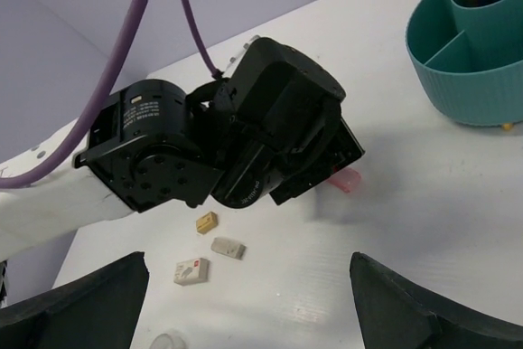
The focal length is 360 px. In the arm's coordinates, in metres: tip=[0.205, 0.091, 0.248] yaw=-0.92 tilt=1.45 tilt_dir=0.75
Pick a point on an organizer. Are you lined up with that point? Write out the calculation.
Organizer: pixel (480, 86)
Where the gripper would land if lowered straight down: (414, 347)
Error right in the image ≈ 0.114 m
Error up in the image ≈ 0.181 m
Image right, in the arm's axes = (cos(yaw), sin(yaw)) = (cos(-0.92), sin(-0.92)) = (0.606, -0.796)
Image up, in the arm's axes = (-sin(yaw), cos(yaw)) = (0.796, 0.606)
Move = error right × image right + error up × image up = 0.114 × (0.606, -0.796) + 0.181 × (0.796, 0.606) = (0.213, 0.019) m
Target = tip + move = (0.205, 0.091) + (0.213, 0.019) = (0.418, 0.110) m
Length of the move = √(0.213² + 0.019²) = 0.214 m
Lined up (within 0.02 m)? 0.214 ≥ 0.02, so no
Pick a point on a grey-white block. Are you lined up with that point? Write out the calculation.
Grey-white block: pixel (228, 247)
Where the gripper would land if lowered straight down: (414, 347)
Error right in the image ≈ -0.215 m
Error up in the image ≈ 0.151 m
Image right, in the arm's axes = (cos(yaw), sin(yaw)) = (cos(-0.92), sin(-0.92)) = (0.606, -0.796)
Image up, in the arm's axes = (-sin(yaw), cos(yaw)) = (0.796, 0.606)
Move = error right × image right + error up × image up = -0.215 × (0.606, -0.796) + 0.151 × (0.796, 0.606) = (-0.010, 0.263) m
Target = tip + move = (0.205, 0.091) + (-0.010, 0.263) = (0.195, 0.354) m
Length of the move = √((-0.010)² + 0.263²) = 0.263 m
Lined up (within 0.02 m)? 0.263 ≥ 0.02, so no
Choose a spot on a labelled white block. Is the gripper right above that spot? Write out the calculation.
Labelled white block: pixel (191, 270)
Where the gripper would land if lowered straight down: (414, 347)
Error right in the image ≈ -0.277 m
Error up in the image ≈ 0.129 m
Image right, in the arm's axes = (cos(yaw), sin(yaw)) = (cos(-0.92), sin(-0.92)) = (0.606, -0.796)
Image up, in the arm's axes = (-sin(yaw), cos(yaw)) = (0.796, 0.606)
Move = error right × image right + error up × image up = -0.277 × (0.606, -0.796) + 0.129 × (0.796, 0.606) = (-0.065, 0.299) m
Target = tip + move = (0.205, 0.091) + (-0.065, 0.299) = (0.140, 0.390) m
Length of the move = √((-0.065)² + 0.299²) = 0.306 m
Lined up (within 0.02 m)? 0.306 ≥ 0.02, so no
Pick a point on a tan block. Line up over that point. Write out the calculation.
Tan block: pixel (205, 222)
Where the gripper would land if lowered straight down: (414, 347)
Error right in the image ≈ -0.260 m
Error up in the image ≈ 0.203 m
Image right, in the arm's axes = (cos(yaw), sin(yaw)) = (cos(-0.92), sin(-0.92)) = (0.606, -0.796)
Image up, in the arm's axes = (-sin(yaw), cos(yaw)) = (0.796, 0.606)
Move = error right × image right + error up × image up = -0.260 × (0.606, -0.796) + 0.203 × (0.796, 0.606) = (0.004, 0.330) m
Target = tip + move = (0.205, 0.091) + (0.004, 0.330) = (0.209, 0.421) m
Length of the move = √(0.004² + 0.330²) = 0.330 m
Already lined up (within 0.02 m)? 0.330 ≥ 0.02, so no
